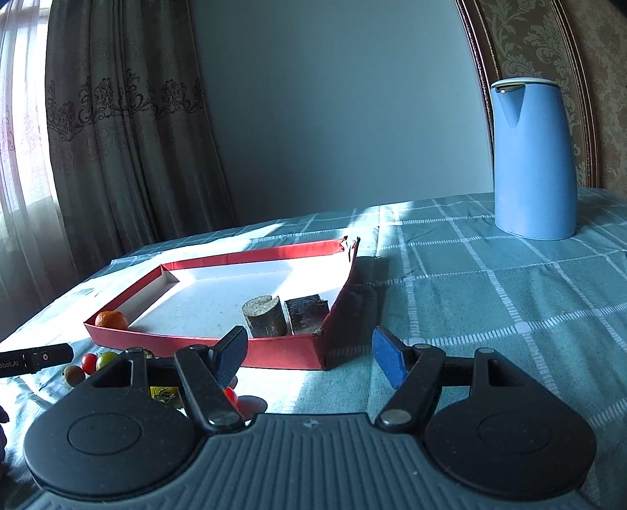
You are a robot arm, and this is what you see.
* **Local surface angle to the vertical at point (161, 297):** 88°
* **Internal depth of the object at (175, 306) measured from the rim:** 2.9 cm
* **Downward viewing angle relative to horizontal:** 20°
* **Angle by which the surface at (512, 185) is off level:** 86°
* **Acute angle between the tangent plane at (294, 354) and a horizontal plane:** 88°
